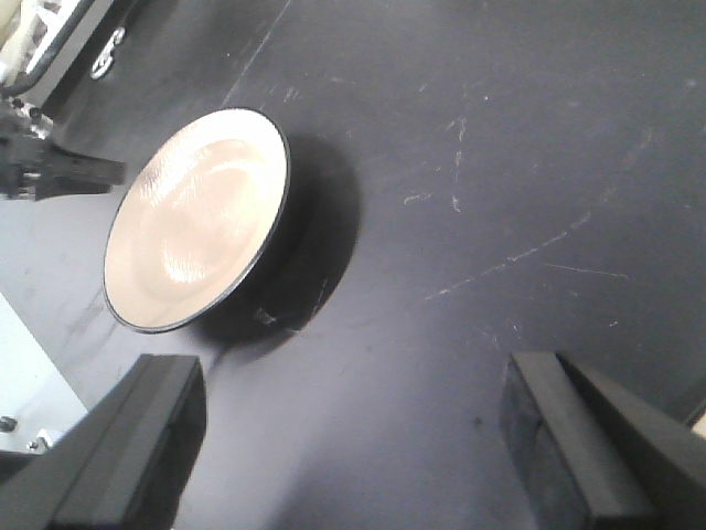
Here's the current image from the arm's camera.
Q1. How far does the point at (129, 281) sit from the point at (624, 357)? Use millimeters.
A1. About 406 millimeters apart.

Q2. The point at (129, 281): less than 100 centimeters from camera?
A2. Yes

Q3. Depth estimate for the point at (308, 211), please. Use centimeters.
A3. Close to 48.5 centimeters.

